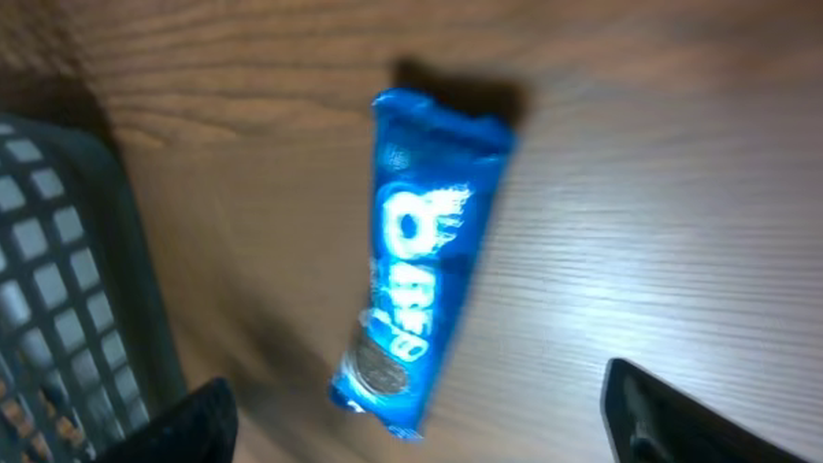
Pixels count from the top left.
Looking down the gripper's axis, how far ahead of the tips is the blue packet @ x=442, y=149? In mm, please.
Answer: 98 millimetres
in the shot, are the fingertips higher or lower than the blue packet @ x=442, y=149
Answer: lower
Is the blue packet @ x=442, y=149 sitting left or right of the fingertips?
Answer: right
